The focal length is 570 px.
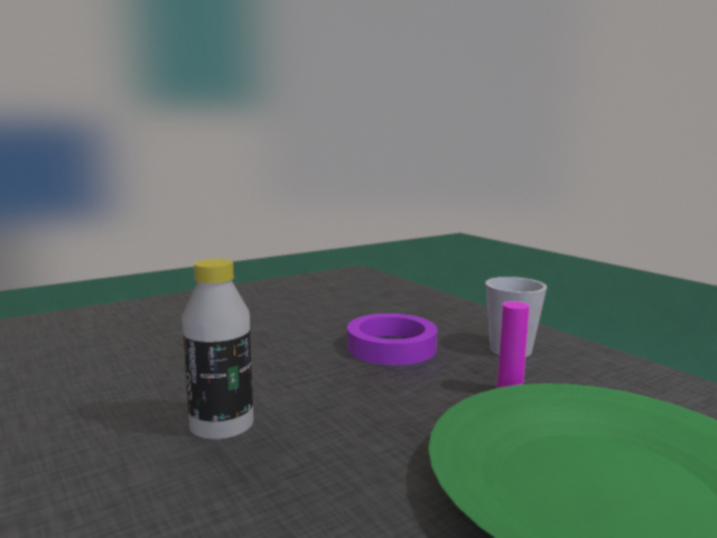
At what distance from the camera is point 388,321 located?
2.255ft

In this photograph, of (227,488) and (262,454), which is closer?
(227,488)

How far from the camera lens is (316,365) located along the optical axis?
0.601 metres

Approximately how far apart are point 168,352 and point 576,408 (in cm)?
42.6

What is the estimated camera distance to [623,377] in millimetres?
580

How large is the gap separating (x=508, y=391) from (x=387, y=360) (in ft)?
0.492

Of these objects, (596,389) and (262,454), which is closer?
(262,454)

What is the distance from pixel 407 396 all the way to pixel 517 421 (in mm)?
108

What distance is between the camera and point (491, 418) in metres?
0.463

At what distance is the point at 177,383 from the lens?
556 millimetres

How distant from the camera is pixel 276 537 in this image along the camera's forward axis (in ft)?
1.139

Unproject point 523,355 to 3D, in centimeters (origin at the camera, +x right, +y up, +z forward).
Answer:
(15.2, -8.0, 52.5)

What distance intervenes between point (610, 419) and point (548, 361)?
0.490ft

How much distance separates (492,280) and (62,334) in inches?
20.34

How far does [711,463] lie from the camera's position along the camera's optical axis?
16.23 inches

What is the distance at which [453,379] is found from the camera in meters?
0.571

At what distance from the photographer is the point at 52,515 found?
1.200 feet

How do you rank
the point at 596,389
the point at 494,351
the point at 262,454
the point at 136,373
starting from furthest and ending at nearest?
the point at 494,351 > the point at 136,373 > the point at 596,389 > the point at 262,454

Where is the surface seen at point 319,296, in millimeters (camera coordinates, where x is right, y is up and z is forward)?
(-58, -41, 854)

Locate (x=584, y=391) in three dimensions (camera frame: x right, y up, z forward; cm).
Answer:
(19.7, -10.7, 49.6)

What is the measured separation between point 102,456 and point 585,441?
1.230 ft

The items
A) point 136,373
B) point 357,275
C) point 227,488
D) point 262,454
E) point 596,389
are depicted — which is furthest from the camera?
point 357,275
